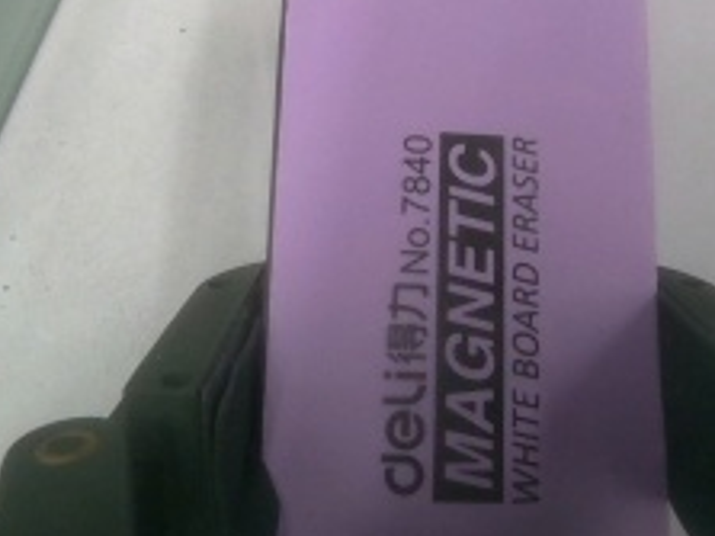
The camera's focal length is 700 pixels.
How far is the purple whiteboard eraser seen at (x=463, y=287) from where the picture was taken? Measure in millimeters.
From the viewpoint of this photo, the purple whiteboard eraser seen at (x=463, y=287) is 76 mm away.
